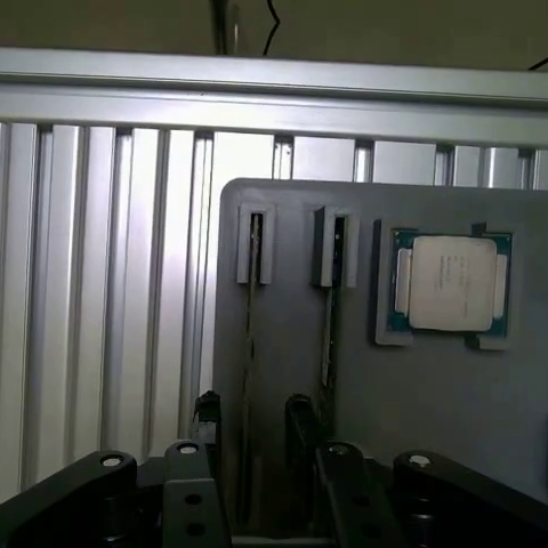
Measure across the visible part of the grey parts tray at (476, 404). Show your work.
Actual size ≈ 13.0 cm
Edges: (392, 458), (401, 186)
Size in pixels = √((401 - 392)² + (458 - 186)²) = 272 px
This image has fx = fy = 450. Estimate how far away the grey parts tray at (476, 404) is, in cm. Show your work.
Distance = focal length · actual size / size in pixels = 450 · 13.0 / 272 = 21.5 cm
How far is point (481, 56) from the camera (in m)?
1.02
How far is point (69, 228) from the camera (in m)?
0.23
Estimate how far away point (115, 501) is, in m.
0.09
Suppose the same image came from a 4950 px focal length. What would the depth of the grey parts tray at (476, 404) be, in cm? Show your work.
Distance = focal length · actual size / size in pixels = 4950 · 13.0 / 272 = 236.6 cm
